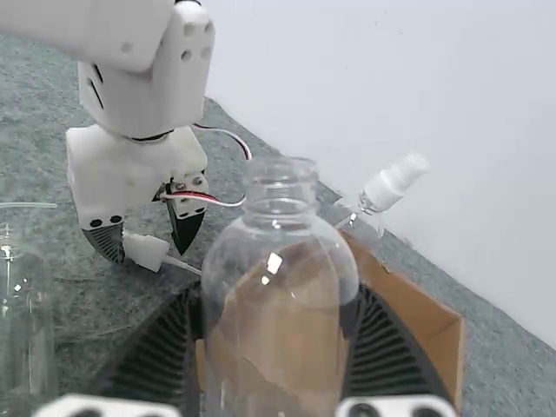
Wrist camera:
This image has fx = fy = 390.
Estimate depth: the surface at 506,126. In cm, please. 37.6 cm.
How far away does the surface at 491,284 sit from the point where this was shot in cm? 43.4 cm.
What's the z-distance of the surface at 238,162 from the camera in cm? 42.6 cm.
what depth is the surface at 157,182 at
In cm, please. 20.3 cm.
